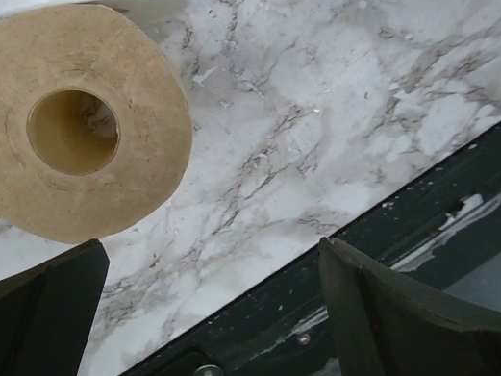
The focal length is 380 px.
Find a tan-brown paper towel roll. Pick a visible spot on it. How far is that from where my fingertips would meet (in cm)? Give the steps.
Where the fingertips would meet: at (211, 246), depth ≈ 14.9 cm
Tan-brown paper towel roll: at (68, 184), depth ≈ 18.1 cm
Forward = object depth − fingertip depth = 18.1 − 14.9 = 3.2 cm
Right of the fingertips ≈ -7.0 cm
Down from the fingertips ≈ -2.6 cm
Straight-line distance = √(forward² + right² + down²) = √(3.2² + (-7.0)² + (-2.6)²) = 8.1 cm
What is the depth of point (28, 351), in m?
0.092
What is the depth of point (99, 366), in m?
0.348
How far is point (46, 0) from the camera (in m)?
0.157
